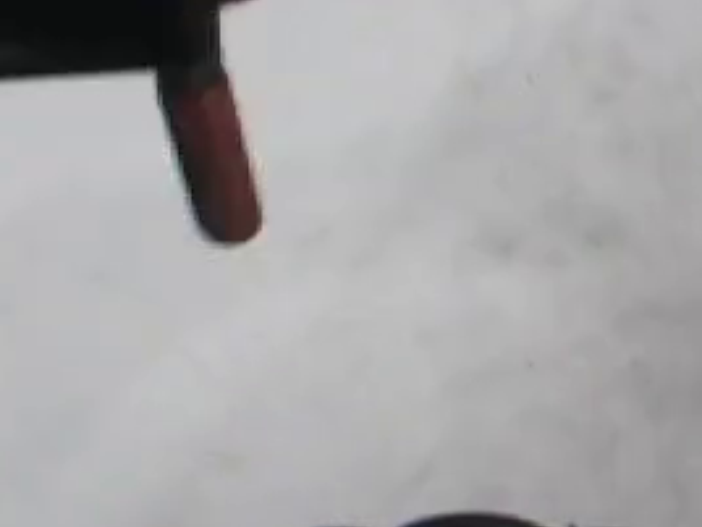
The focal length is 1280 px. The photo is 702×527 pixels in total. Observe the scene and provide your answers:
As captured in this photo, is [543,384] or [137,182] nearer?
[543,384]

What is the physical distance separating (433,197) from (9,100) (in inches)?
9.68

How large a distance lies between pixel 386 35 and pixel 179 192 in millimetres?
95

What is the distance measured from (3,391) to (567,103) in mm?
226

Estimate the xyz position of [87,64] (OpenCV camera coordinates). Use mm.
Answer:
(-31, -24, 159)

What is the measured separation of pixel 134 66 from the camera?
15.8 cm

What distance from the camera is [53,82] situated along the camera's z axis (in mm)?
567

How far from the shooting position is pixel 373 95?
44.9cm

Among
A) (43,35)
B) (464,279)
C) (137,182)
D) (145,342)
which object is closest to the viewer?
(43,35)

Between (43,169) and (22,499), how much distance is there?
0.15 meters

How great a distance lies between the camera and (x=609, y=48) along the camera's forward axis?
0.40 metres

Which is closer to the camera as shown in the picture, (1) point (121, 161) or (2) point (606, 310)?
(2) point (606, 310)

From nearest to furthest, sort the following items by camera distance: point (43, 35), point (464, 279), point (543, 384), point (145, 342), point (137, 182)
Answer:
point (43, 35) → point (543, 384) → point (464, 279) → point (145, 342) → point (137, 182)

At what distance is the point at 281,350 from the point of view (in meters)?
0.41

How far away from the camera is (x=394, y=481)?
361 millimetres

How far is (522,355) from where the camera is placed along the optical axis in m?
0.36

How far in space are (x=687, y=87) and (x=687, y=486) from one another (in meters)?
0.13

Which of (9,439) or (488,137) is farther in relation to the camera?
(9,439)

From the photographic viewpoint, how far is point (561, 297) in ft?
1.19

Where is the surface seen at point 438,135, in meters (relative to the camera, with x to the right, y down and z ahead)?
(0.029, -0.042, 0.422)

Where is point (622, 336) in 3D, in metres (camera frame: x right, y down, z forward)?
(0.074, 0.020, 0.344)

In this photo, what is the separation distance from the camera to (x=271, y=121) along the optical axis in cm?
47.3

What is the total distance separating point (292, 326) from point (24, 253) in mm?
146
